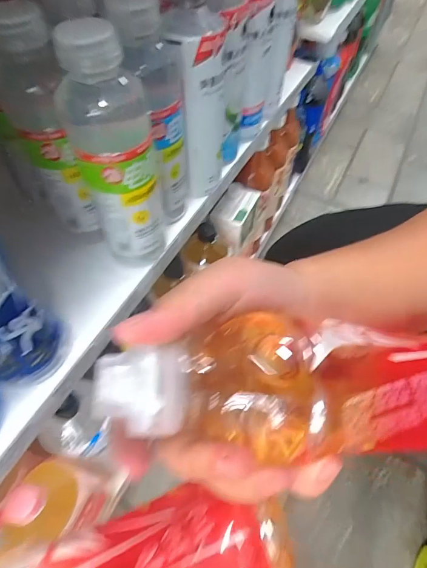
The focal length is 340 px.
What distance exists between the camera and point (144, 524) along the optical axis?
17.5 centimetres

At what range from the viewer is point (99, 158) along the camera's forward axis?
0.258 metres

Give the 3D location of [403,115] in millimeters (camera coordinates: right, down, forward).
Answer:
(828, -735, 1499)

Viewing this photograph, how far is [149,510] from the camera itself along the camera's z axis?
0.603ft

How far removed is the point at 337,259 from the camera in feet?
0.787

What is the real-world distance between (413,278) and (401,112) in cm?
160.4

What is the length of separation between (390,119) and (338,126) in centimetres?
36.4

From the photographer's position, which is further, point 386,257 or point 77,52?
point 386,257

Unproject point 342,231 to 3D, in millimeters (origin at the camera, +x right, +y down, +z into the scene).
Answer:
(160, -66, 424)

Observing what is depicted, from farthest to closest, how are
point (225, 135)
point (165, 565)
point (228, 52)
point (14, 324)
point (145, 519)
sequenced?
point (225, 135) → point (228, 52) → point (14, 324) → point (145, 519) → point (165, 565)

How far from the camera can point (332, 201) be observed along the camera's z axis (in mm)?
1056

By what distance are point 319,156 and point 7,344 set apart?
1.048 meters

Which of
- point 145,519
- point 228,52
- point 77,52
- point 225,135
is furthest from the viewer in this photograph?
point 225,135

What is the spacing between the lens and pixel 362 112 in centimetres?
138.1

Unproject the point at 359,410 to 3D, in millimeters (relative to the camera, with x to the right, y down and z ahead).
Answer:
(60, 52, 141)

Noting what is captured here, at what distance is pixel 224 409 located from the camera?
0.141m

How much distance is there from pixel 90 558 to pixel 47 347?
15.9cm

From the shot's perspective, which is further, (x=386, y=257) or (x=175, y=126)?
(x=175, y=126)

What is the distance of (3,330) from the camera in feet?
0.763

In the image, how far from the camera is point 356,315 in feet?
0.708

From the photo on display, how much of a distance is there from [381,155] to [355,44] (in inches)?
13.38

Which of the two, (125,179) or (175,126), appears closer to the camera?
(125,179)
